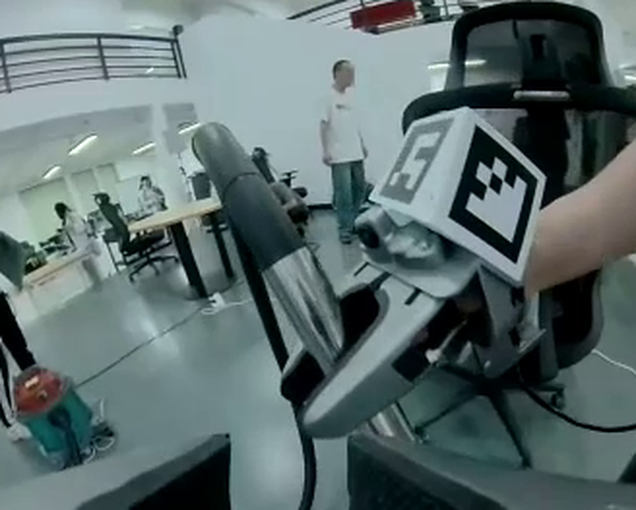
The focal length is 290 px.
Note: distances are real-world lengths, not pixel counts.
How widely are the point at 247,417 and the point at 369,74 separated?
4.289 m

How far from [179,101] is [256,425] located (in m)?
5.535

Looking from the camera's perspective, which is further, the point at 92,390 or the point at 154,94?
the point at 154,94

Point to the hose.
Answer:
(307,479)

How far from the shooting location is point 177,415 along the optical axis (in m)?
1.200

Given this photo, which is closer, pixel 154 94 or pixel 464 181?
pixel 464 181

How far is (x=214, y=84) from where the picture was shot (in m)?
4.646

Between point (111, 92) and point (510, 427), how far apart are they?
5.605 meters

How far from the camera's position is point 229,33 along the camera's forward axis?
4.163 metres

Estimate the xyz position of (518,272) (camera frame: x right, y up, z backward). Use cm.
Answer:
(10.6, -0.7, -14.1)

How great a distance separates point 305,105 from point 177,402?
4250 mm

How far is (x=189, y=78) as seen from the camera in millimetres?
4819

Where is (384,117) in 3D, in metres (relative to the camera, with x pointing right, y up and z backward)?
(0.935, 1.918, -3.948)

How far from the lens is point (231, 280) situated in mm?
2692

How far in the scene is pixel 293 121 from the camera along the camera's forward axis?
439.2 cm

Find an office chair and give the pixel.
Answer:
(543,97)

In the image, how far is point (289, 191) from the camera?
3.167 m

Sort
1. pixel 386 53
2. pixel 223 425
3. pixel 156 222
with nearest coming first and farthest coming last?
pixel 223 425, pixel 156 222, pixel 386 53

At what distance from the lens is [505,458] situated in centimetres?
80.0
